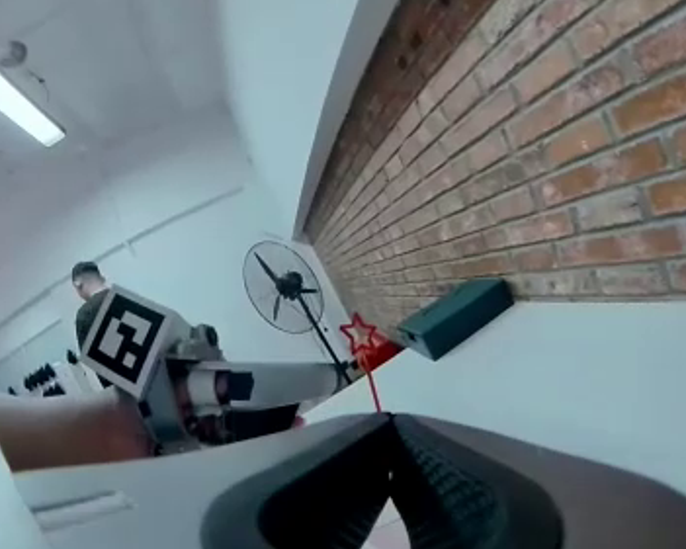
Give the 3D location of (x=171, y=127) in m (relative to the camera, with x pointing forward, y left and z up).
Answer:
(2.673, 1.772, 1.448)

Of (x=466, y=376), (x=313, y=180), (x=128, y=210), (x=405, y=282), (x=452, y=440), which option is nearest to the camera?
(x=452, y=440)

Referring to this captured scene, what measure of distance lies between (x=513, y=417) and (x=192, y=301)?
9.475 ft

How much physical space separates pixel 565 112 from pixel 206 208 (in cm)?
294.2

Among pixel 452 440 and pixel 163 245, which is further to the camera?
pixel 163 245

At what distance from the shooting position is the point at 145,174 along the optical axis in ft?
8.617

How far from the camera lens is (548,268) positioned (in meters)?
0.480

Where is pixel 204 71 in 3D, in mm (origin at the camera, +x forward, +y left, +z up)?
(2267, 1290, 1777)

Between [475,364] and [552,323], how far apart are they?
0.159 m

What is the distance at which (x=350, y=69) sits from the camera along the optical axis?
24.71 inches

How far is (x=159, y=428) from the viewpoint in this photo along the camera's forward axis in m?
0.182

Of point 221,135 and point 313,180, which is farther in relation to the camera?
point 221,135

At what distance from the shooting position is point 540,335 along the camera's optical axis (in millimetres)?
430

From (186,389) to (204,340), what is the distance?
0.056 m

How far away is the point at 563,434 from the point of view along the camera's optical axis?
0.769ft

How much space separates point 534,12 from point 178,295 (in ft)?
10.006

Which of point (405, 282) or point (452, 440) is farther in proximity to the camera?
point (405, 282)

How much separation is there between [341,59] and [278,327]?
2146mm

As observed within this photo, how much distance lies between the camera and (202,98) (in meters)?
2.613

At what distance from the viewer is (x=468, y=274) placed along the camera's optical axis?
0.741m

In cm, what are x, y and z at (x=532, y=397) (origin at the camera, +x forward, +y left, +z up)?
(31.4, -23.9, -16.2)

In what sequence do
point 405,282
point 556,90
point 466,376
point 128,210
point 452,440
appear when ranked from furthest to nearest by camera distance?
point 128,210 → point 405,282 → point 466,376 → point 556,90 → point 452,440

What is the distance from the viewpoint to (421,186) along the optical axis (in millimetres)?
760
